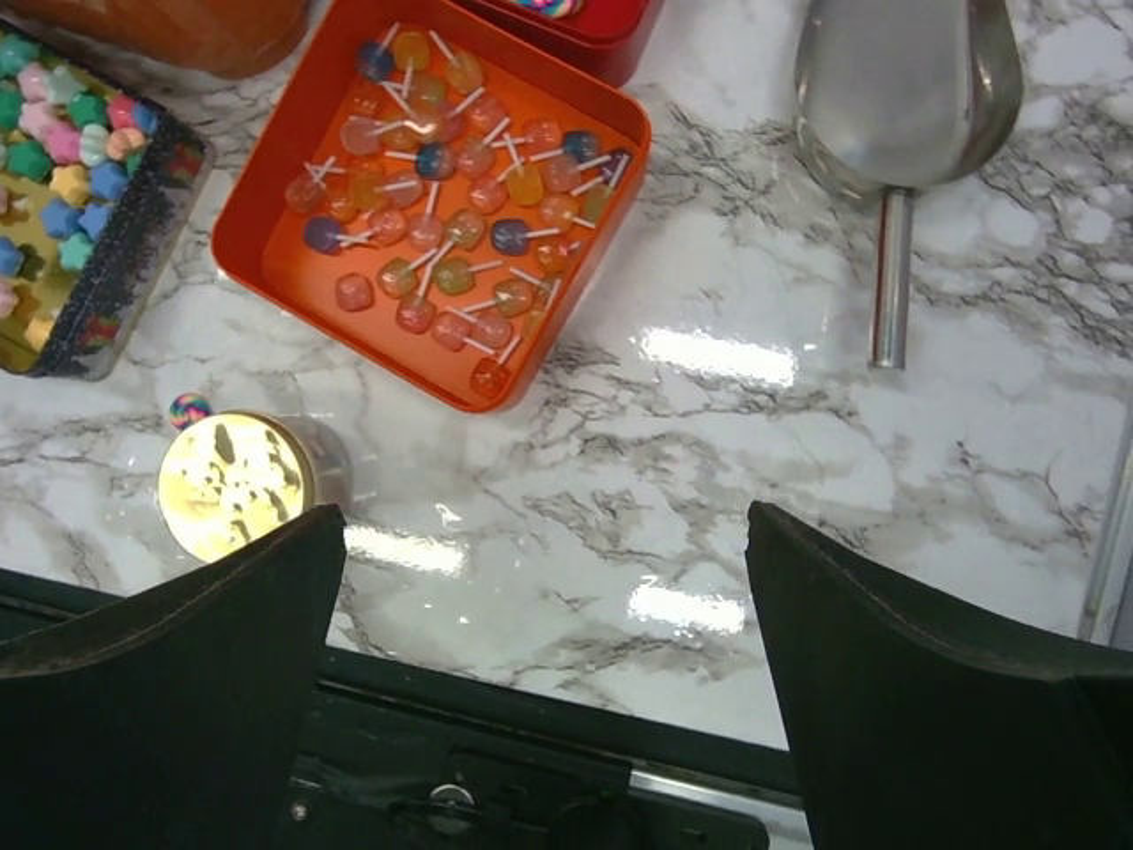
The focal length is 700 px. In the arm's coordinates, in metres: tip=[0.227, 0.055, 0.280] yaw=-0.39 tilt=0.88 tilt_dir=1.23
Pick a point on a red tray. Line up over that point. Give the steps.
Red tray: at (599, 39)
Where the gripper would land: (592, 464)
Offset right in the picture ≈ 0.009 m
Offset up in the picture ≈ 0.224 m
Picture right, in the arm's axes = (cos(yaw), sin(yaw)) = (cos(-0.39), sin(-0.39)) = (0.925, -0.380)
Picture up, in the arm's axes = (-sin(yaw), cos(yaw)) = (0.380, 0.925)
Move = offset right · picture right + offset up · picture up = 0.009 · (0.925, -0.380) + 0.224 · (0.380, 0.925) = (0.093, 0.204) m
Target = tip + move = (0.227, 0.055) + (0.093, 0.204) = (0.320, 0.259) m
Distance to move = √(0.093² + 0.204²) = 0.224 m
Lined up already (within 0.02 m)? 0.224 ≥ 0.02, so no
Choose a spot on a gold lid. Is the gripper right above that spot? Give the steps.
Gold lid: at (234, 479)
Where the gripper would land: (592, 464)
Offset right in the picture ≈ -0.186 m
Offset up in the picture ≈ -0.003 m
Picture right, in the arm's axes = (cos(yaw), sin(yaw)) = (cos(-0.39), sin(-0.39)) = (0.925, -0.380)
Picture up, in the arm's axes = (-sin(yaw), cos(yaw)) = (0.380, 0.925)
Move = offset right · picture right + offset up · picture up = -0.186 · (0.925, -0.380) + (-0.003) · (0.380, 0.925) = (-0.173, 0.068) m
Target = tip + move = (0.227, 0.055) + (-0.173, 0.068) = (0.054, 0.123) m
Distance to move = √((-0.173)² + 0.068²) = 0.186 m
Lined up (within 0.02 m)? 0.186 ≥ 0.02, so no
